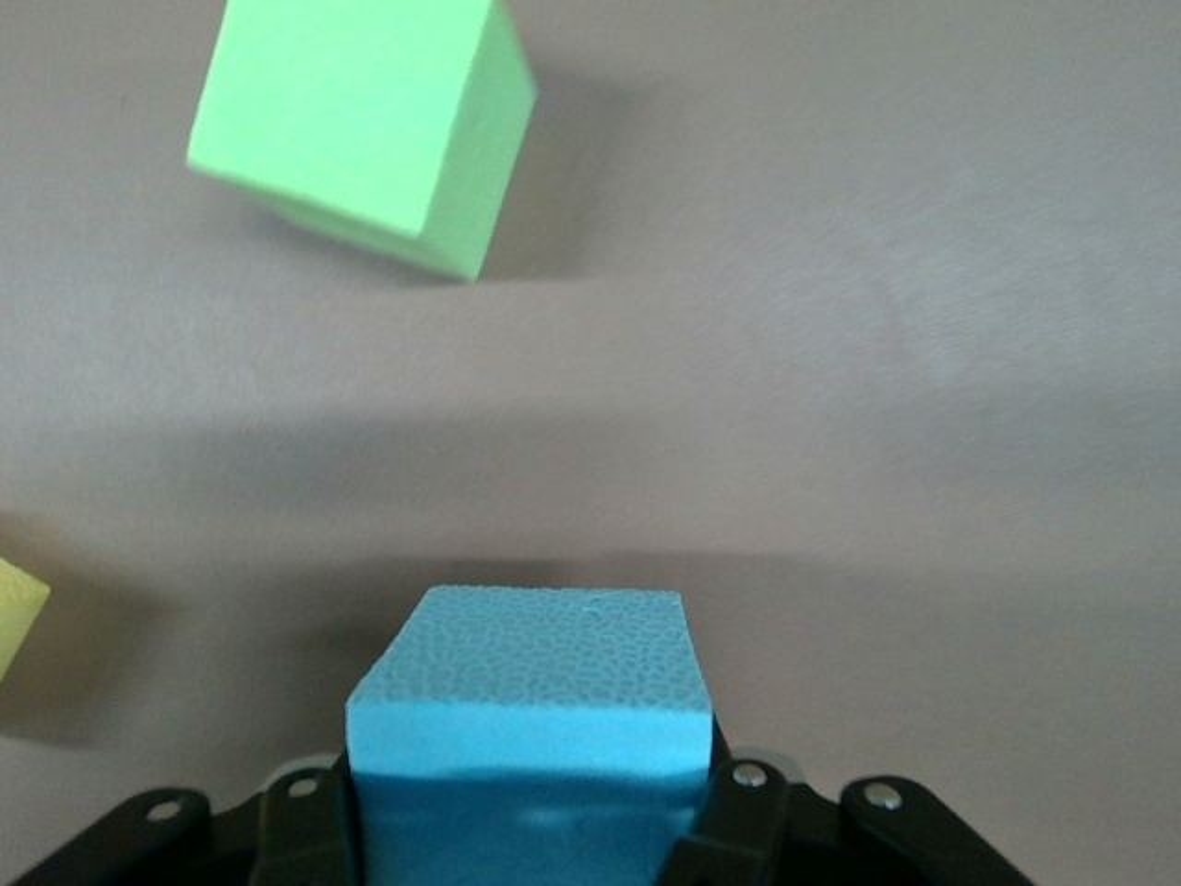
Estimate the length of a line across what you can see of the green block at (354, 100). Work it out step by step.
True size ≈ 8.0 cm
Edges: (213, 57), (516, 150)
Size in the image = √((516 − 213)² + (150 − 57)²) = 317 px
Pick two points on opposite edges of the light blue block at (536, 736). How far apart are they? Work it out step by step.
True size ≈ 5.8 cm
Edges: (347, 736), (711, 736)
Size in the image = 711 − 347 = 364 px
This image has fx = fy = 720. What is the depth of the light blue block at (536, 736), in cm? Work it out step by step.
Depth = focal length × true size ÷ size in the image = 720 × 5.8 ÷ 364 = 11.5 cm
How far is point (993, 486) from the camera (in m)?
0.217
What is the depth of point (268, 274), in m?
0.230
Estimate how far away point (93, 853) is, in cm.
9.6
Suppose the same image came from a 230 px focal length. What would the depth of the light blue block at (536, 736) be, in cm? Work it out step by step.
Depth = focal length × true size ÷ size in the image = 230 × 5.8 ÷ 364 = 3.7 cm
